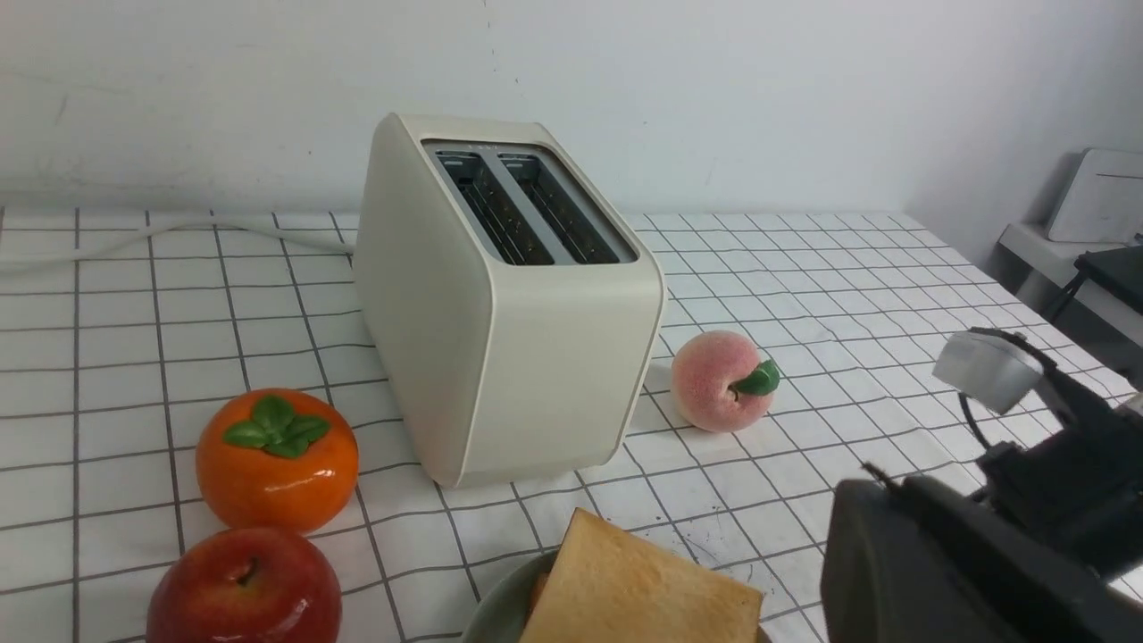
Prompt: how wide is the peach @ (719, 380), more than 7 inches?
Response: no

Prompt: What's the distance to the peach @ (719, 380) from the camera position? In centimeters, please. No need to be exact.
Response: Looks like 57 centimeters.

